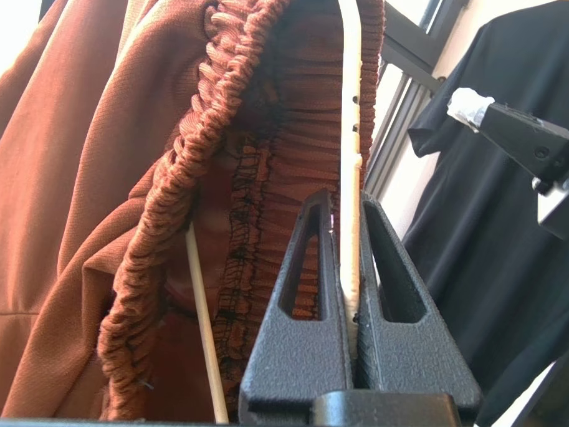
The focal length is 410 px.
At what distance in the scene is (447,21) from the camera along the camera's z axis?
4.042ft

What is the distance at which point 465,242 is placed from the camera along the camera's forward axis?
2.595ft

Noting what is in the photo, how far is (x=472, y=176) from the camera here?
0.777m

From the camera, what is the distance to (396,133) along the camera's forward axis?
4.229 feet

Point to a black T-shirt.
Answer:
(524,187)

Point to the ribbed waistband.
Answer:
(179, 175)

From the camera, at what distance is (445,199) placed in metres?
0.814

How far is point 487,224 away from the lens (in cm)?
76.8

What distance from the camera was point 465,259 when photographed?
791 millimetres
